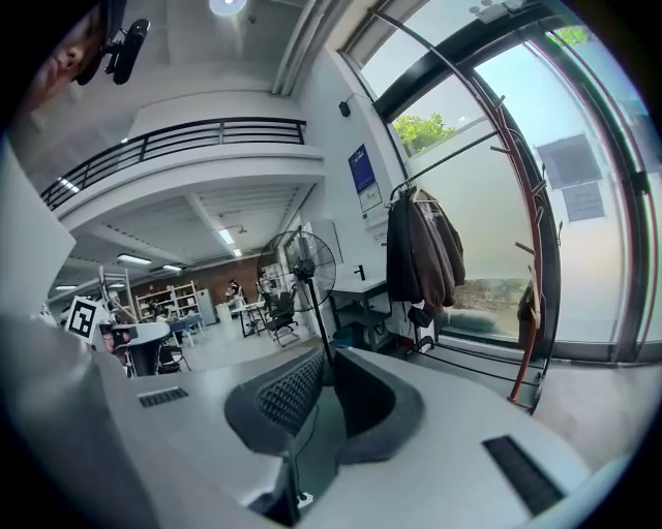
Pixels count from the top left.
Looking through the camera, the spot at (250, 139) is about 184 centimetres away.
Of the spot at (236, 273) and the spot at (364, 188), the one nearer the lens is the spot at (364, 188).
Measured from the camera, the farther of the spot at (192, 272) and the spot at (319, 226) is the spot at (192, 272).
